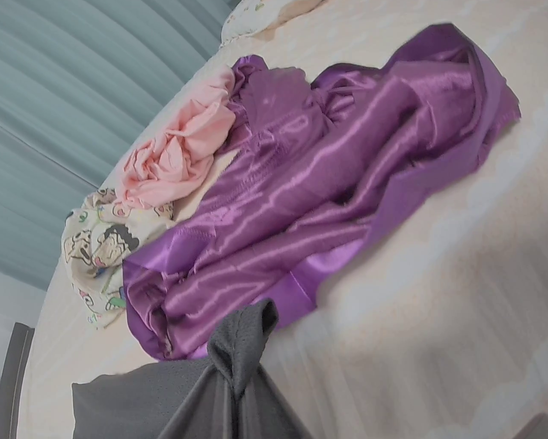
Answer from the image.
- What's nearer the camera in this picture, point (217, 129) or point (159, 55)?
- point (217, 129)
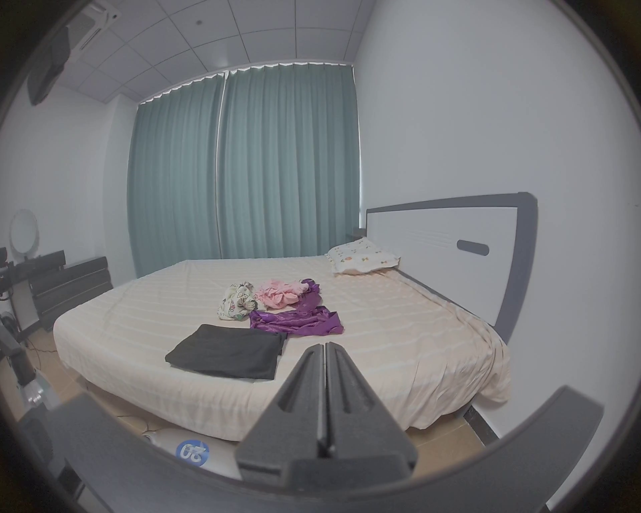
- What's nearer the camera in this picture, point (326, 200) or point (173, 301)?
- point (173, 301)
